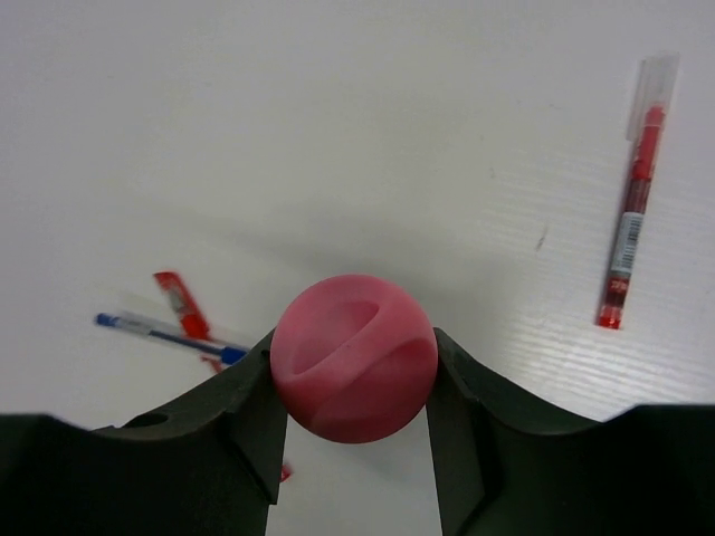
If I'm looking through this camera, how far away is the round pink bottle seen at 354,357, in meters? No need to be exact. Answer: 0.10 m
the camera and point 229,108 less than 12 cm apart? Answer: No
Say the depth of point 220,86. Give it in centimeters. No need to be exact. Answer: 29 cm
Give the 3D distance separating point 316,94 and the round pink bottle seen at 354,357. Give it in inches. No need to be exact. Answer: 8 in
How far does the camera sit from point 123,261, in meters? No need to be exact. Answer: 0.29 m
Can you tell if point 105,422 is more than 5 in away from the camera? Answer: Yes
